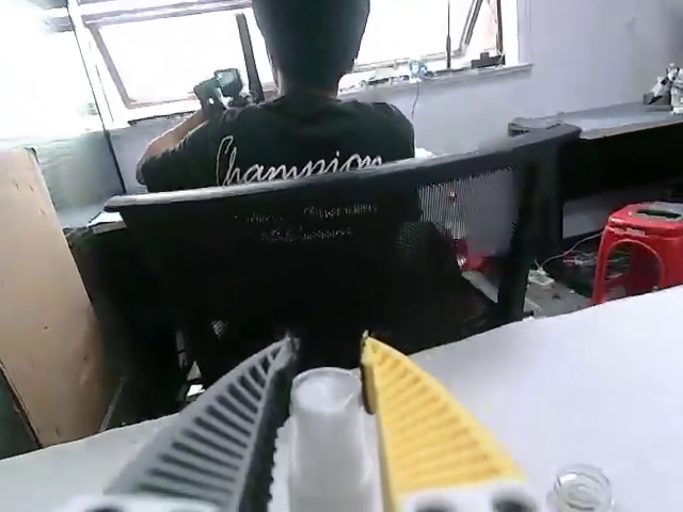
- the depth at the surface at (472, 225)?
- 55.9 cm.
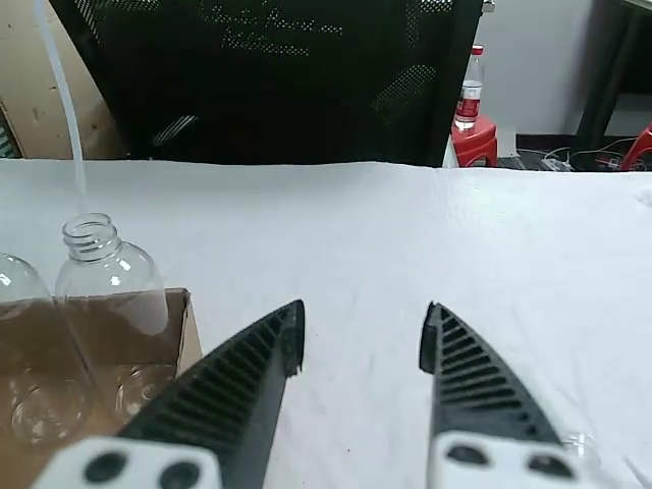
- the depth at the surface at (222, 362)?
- 10.4 cm.
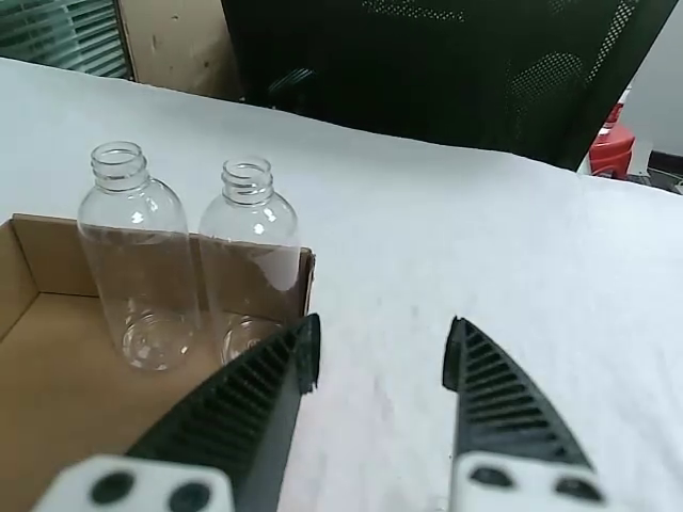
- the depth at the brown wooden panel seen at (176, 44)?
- 116.7 cm.
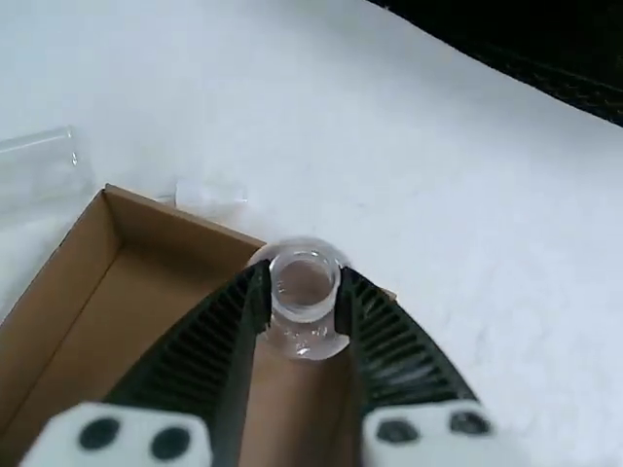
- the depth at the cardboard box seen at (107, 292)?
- 25.2 cm.
